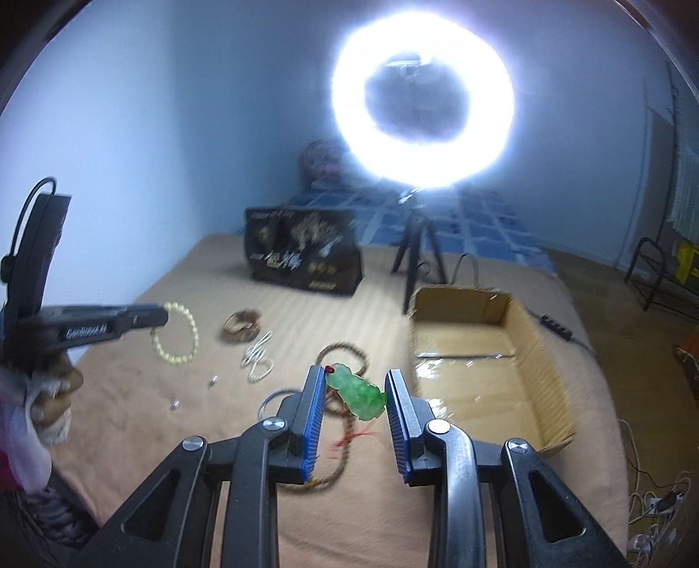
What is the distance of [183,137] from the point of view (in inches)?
20.40

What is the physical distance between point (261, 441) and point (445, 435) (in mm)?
55

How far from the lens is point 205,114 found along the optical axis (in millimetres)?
553

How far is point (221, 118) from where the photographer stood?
0.62m

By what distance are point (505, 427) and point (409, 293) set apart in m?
0.27

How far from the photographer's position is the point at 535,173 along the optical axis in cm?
122.7

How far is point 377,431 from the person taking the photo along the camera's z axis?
10.94 inches

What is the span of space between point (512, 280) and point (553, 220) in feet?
4.50

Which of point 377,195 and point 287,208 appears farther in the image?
point 377,195

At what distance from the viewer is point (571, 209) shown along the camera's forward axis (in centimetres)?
124.7

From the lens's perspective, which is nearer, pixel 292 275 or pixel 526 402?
pixel 526 402

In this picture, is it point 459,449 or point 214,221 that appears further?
point 214,221

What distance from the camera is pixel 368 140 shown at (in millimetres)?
361

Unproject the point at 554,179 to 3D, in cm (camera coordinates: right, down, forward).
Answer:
(126.9, -77.9, 119.3)

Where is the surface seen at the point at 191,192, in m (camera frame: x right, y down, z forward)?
(-0.455, -0.318, 0.616)

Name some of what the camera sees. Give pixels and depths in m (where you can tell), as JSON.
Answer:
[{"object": "open cardboard box", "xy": [476, 371], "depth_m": 0.332}, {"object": "bracelet", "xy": [174, 333]}, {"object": "green jade pendant", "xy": [359, 389], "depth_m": 0.116}, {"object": "bangle", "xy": [275, 399]}]

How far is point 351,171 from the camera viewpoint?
1.11m

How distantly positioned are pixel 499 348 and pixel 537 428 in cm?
14.4
